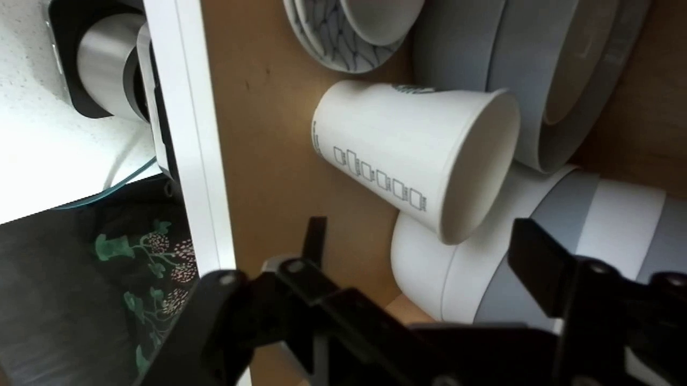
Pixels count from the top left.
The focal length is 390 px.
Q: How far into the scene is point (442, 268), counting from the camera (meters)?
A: 0.312 m
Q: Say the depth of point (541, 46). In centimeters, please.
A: 19.7 cm
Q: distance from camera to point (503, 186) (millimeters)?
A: 284 mm
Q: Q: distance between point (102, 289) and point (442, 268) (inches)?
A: 46.2 in
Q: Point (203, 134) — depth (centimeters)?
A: 19.4 cm
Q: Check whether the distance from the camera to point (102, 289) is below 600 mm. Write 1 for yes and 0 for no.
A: 0
